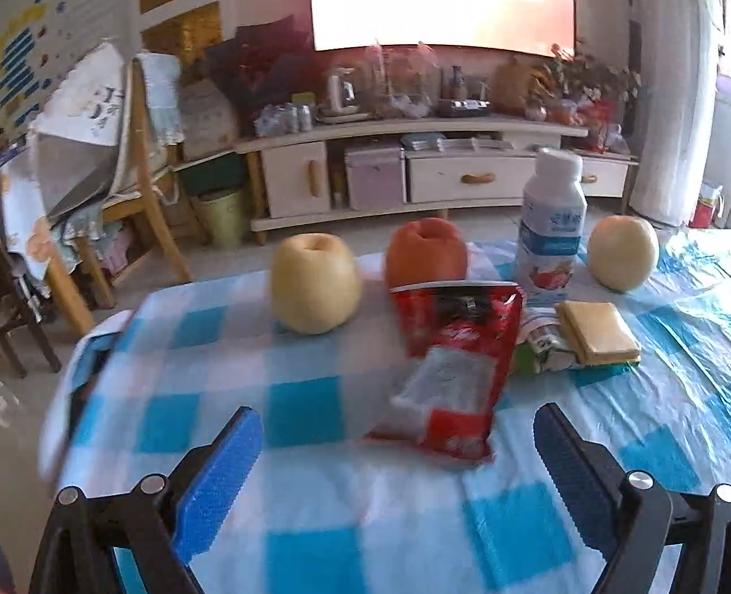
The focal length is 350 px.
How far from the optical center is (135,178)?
1007 millimetres

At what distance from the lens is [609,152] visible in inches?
48.07

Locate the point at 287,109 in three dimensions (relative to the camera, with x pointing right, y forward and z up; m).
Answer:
(-0.296, 1.113, 0.677)

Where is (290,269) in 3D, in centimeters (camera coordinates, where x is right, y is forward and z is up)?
(-5.6, 25.6, 2.1)

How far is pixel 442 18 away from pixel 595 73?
789 millimetres

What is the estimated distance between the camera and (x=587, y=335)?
0.21 meters

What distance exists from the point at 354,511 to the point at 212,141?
4.792 feet

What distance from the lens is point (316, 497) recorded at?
0.578 feet

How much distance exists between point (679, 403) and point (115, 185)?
1.47 metres

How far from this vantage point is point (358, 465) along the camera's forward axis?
0.19 meters

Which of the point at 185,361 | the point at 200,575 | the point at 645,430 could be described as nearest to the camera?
the point at 200,575

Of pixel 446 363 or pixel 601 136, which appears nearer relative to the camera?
pixel 446 363

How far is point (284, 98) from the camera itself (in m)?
1.20

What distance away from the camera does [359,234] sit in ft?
4.48

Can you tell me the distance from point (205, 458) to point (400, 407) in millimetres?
131

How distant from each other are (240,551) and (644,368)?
1.045ft

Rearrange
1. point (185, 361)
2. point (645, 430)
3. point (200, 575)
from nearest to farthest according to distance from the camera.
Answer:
point (200, 575), point (645, 430), point (185, 361)

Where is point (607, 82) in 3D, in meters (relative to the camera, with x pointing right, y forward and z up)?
(1.125, 1.143, 1.074)

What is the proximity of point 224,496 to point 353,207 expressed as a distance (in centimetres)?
130.0

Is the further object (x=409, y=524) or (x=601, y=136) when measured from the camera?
(x=601, y=136)

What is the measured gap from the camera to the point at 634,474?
2.32 inches

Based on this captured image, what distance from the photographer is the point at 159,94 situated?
91.3cm

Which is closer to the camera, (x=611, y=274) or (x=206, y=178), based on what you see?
(x=611, y=274)
